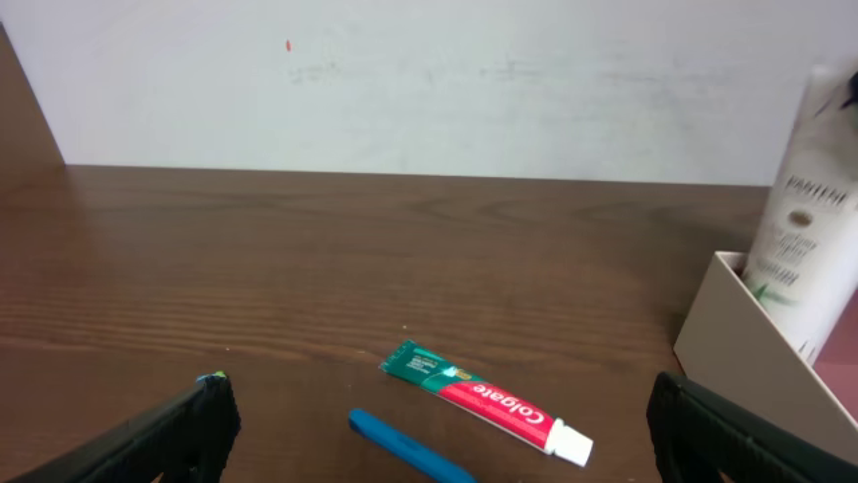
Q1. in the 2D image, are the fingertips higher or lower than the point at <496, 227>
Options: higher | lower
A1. lower

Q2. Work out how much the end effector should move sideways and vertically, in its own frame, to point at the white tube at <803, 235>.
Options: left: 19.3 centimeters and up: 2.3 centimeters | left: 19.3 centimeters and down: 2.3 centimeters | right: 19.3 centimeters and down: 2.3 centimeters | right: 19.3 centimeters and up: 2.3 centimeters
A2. right: 19.3 centimeters and down: 2.3 centimeters

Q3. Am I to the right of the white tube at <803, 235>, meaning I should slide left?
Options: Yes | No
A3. No

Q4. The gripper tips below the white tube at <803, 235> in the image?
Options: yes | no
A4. yes

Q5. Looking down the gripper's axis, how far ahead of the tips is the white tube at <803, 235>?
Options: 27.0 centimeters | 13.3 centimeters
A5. 13.3 centimeters

